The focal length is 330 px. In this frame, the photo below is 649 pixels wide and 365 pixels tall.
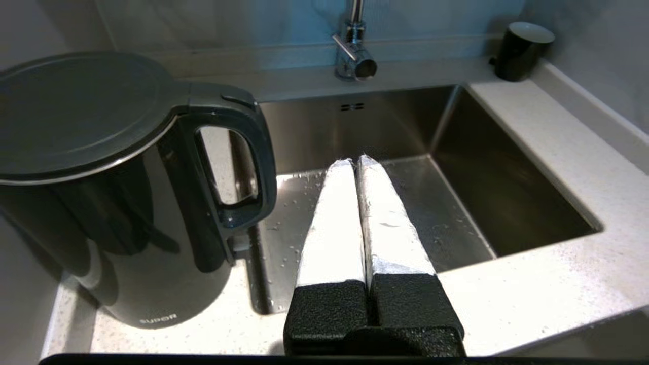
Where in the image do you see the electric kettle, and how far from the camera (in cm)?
[102,178], 18.9 cm

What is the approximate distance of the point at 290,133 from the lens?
677 mm

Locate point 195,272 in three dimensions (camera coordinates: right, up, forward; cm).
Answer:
(-12.3, -8.1, 31.3)

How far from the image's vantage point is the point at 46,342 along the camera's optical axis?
0.933 feet

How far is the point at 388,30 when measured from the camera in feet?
2.25

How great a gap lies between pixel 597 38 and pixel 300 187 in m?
0.64

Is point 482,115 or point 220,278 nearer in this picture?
point 220,278

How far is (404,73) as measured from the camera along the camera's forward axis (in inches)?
27.83

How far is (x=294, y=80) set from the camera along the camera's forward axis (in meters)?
0.66

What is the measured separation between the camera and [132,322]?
326mm

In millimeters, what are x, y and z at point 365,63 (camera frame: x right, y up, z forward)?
(72, 222, 585)

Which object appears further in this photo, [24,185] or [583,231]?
[583,231]

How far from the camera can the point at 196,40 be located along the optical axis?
0.58 metres

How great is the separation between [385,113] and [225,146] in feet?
1.19

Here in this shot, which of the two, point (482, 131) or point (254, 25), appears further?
point (482, 131)

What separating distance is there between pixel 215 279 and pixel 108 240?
14.1 centimetres

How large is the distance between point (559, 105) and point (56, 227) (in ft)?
2.69

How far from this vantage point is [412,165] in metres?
0.83
